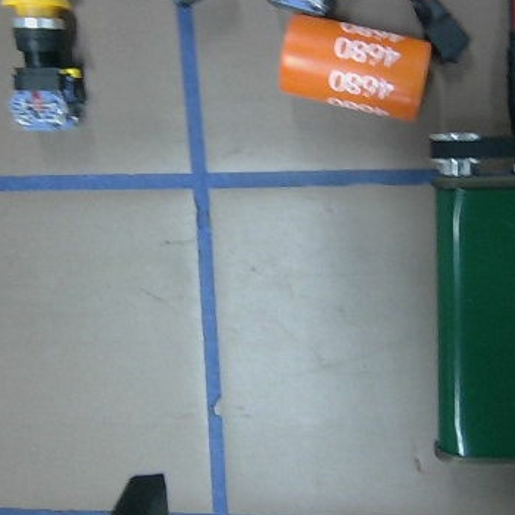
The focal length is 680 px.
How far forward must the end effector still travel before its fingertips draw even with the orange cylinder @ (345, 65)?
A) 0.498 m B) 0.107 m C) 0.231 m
C
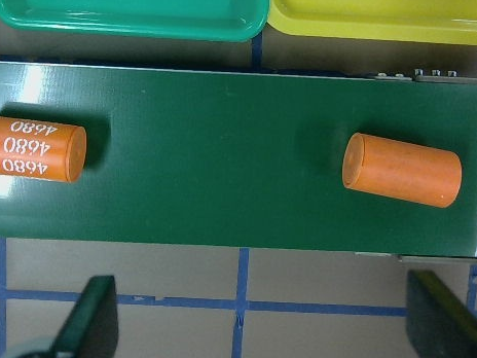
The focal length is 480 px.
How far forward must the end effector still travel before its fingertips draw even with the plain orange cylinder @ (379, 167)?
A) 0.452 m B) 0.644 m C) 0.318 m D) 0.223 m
D
